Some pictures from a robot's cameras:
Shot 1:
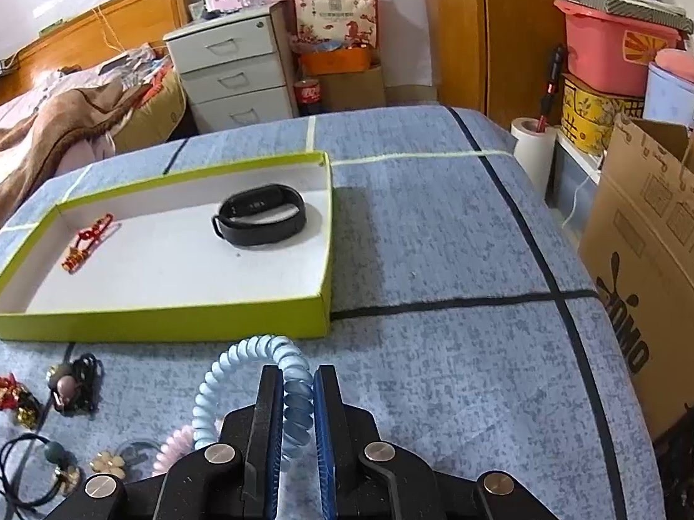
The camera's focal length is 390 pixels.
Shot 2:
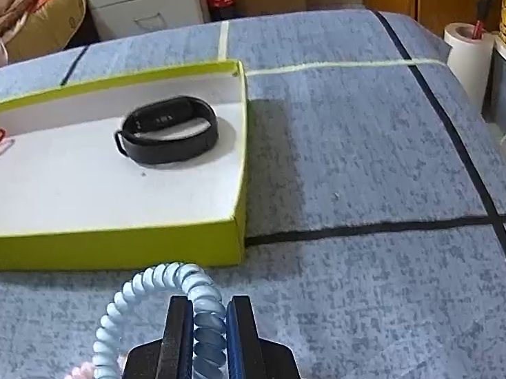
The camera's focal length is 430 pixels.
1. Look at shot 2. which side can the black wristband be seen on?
Left
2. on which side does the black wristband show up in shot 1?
Left
